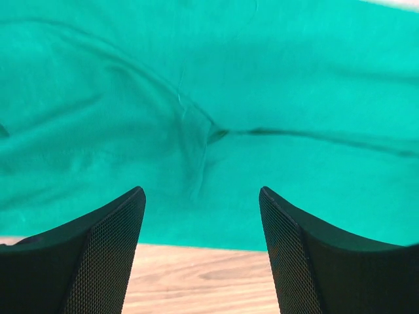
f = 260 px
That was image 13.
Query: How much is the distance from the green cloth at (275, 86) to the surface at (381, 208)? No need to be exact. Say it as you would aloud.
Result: One hundred seventy-six millimetres
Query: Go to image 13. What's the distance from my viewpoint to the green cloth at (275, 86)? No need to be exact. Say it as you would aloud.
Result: Two hundred nine millimetres
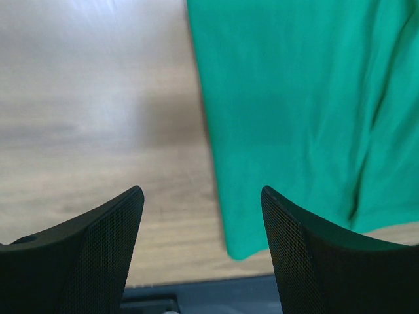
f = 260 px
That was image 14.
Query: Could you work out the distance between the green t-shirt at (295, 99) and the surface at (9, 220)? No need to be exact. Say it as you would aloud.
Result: Two hundred fifty-three millimetres
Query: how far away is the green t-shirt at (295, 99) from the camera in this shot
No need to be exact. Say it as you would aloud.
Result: One hundred eighty-six millimetres
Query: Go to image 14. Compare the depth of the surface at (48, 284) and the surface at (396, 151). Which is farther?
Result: The surface at (396, 151)
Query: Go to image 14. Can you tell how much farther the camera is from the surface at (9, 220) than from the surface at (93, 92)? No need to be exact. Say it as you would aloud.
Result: Forty-two millimetres
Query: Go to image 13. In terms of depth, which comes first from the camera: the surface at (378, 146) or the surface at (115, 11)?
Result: The surface at (115, 11)
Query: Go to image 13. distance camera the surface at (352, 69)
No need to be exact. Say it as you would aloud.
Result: Two hundred eleven millimetres
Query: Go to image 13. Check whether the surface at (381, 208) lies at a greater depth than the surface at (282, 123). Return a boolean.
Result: True
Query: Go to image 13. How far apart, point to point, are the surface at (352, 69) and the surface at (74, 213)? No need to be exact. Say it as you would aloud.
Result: Two hundred seventy-two millimetres
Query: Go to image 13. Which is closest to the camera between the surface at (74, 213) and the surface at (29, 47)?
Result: The surface at (29, 47)
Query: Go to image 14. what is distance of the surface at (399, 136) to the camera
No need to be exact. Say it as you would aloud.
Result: Two hundred ten millimetres
